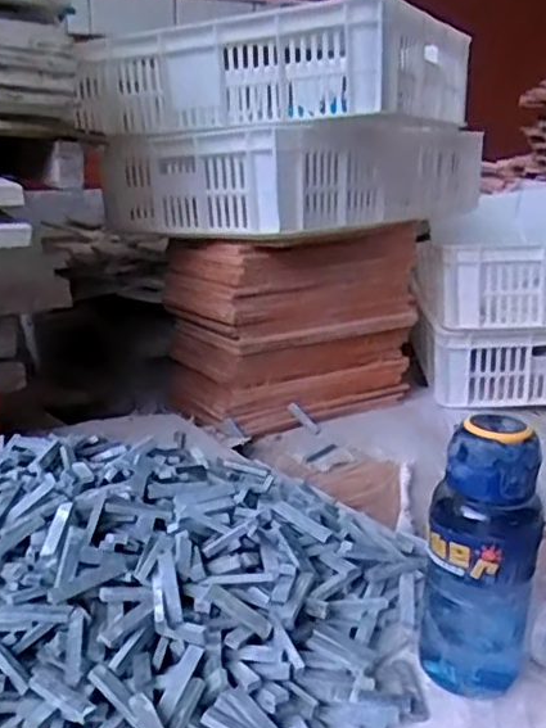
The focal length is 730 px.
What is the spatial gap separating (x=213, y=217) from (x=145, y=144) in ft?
0.452

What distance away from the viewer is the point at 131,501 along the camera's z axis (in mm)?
659

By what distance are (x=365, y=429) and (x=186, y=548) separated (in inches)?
20.27

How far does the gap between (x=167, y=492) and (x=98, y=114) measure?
1.975ft

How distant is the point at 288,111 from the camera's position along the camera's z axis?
0.910 m

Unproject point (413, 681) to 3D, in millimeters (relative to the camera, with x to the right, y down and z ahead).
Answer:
(114, 258, 582)

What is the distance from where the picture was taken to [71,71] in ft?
2.632

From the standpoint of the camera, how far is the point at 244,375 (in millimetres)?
1037

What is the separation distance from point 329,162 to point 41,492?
1.756ft

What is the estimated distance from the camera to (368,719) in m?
0.536

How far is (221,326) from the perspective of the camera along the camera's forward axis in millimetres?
1003

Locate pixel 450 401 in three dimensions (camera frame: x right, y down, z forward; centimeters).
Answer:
(28.9, 6.1, 117.8)

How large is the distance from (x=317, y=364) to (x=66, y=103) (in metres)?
0.497

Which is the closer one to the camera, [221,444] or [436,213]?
[221,444]

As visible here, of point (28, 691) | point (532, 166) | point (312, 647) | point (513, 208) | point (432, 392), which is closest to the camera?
point (28, 691)

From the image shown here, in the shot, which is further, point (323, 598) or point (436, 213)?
point (436, 213)

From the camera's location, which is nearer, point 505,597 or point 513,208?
point 505,597

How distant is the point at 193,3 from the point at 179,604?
5.920ft

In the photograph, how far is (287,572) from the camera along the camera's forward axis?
65.4cm

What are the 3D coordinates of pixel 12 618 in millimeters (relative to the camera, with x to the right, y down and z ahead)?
(-203, 198, 568)

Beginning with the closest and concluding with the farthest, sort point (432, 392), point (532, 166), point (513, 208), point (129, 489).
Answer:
1. point (129, 489)
2. point (432, 392)
3. point (513, 208)
4. point (532, 166)

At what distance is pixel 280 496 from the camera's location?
0.748 m

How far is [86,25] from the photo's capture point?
1.959 meters
